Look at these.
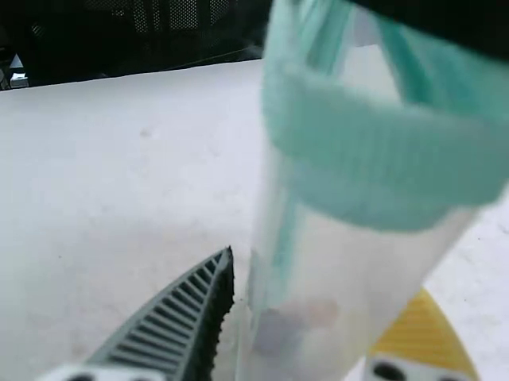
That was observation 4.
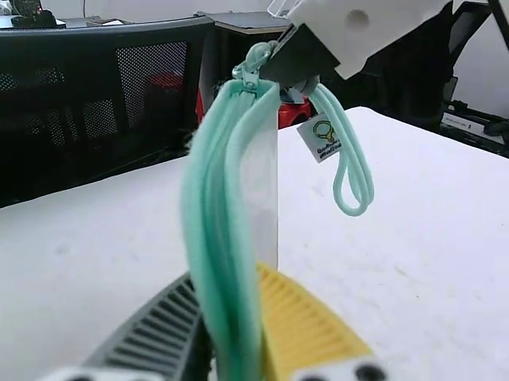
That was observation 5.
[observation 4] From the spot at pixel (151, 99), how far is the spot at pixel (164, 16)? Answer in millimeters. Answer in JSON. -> {"value_mm": 177}
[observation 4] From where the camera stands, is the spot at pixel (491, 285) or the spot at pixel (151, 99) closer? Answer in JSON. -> {"value": "spot at pixel (491, 285)"}
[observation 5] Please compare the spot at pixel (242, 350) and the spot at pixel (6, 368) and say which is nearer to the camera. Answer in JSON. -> {"value": "spot at pixel (242, 350)"}
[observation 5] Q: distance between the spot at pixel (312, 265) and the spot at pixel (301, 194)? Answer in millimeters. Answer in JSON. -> {"value_mm": 120}
